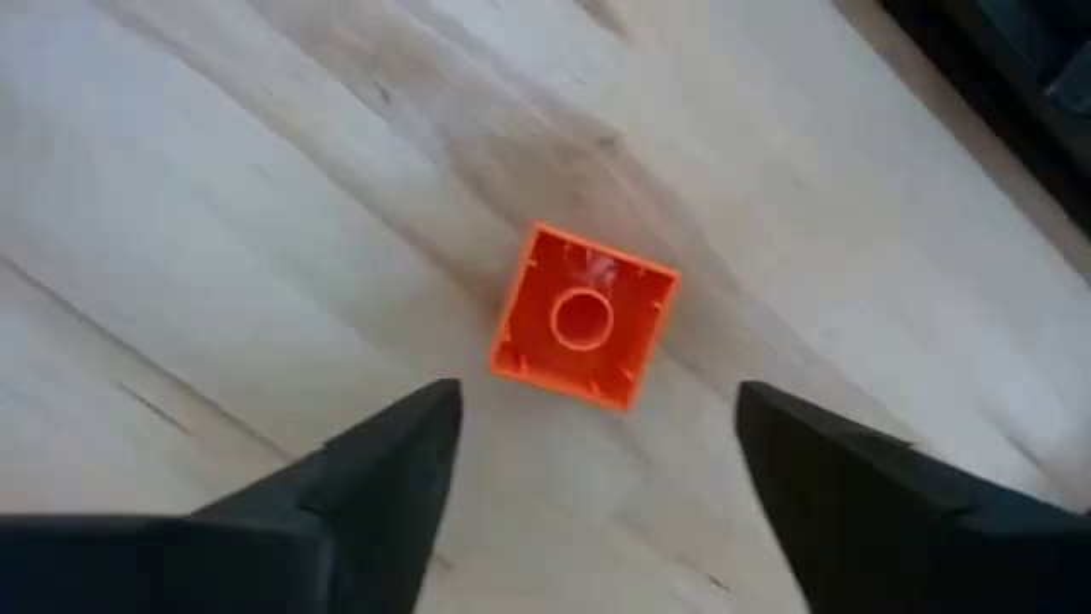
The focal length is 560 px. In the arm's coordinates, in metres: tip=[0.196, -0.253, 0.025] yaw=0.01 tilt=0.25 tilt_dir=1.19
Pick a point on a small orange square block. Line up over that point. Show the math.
Small orange square block: pixel (582, 319)
Going straight down, the gripper lands at: (591, 382)
Error right in the image ~ -0.002 m
Error up in the image ~ 0.014 m
Image right, in the arm's axes = (cos(yaw), sin(yaw)) = (cos(0.01), sin(0.01)) = (1.000, 0.010)
Image up, in the arm's axes = (-sin(yaw), cos(yaw)) = (-0.010, 1.000)
Move = error right * image right + error up * image up = -0.002 * (1.000, 0.010) + 0.014 * (-0.010, 1.000) = (-0.002, 0.014) m
Goal = tip + move = (0.196, -0.253) + (-0.002, 0.014) = (0.194, -0.239) m
Distance to move = sqrt((-0.002)**2 + 0.014**2) = 0.014 m
Lined up to begin with (within 0.02 m)? 0.014 < 0.02, so yes
